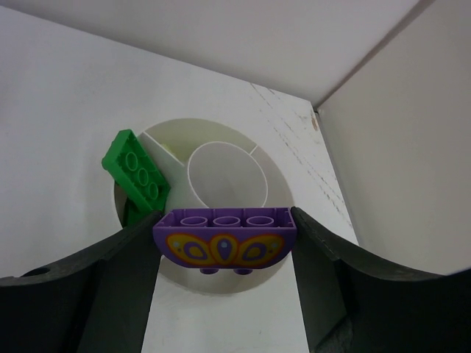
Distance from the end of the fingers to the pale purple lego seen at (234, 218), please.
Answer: 0.4 in
